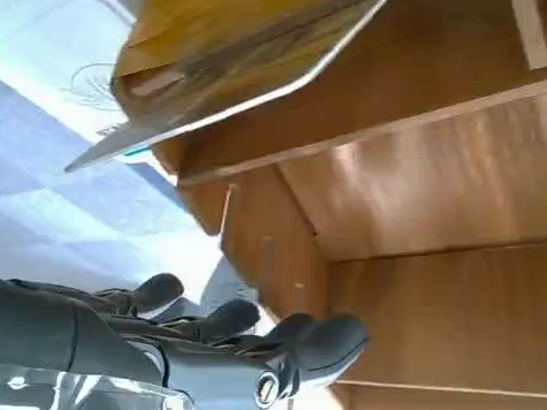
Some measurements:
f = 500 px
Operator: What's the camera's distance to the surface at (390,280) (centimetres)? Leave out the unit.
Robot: 20.4
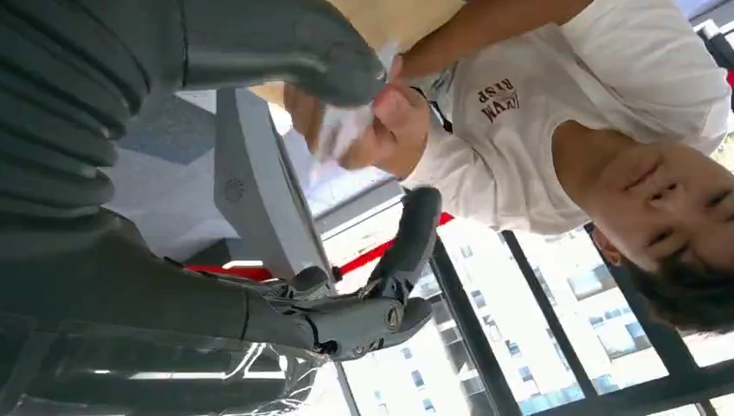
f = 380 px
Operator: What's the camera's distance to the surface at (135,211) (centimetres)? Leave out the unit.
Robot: 198.9
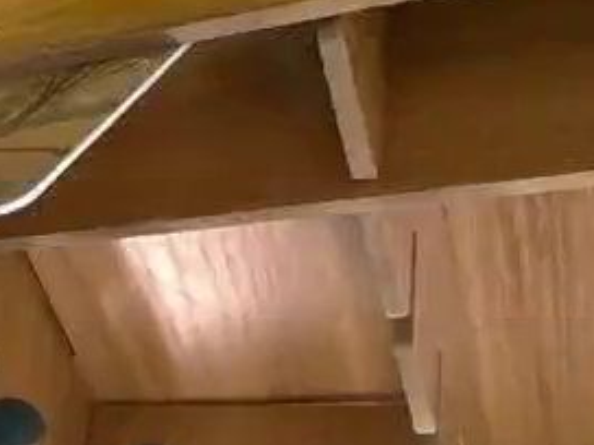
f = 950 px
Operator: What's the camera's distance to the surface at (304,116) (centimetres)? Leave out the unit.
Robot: 15.6
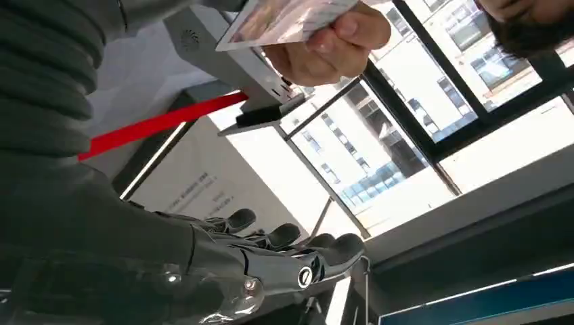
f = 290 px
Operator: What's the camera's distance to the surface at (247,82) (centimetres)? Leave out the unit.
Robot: 123.9
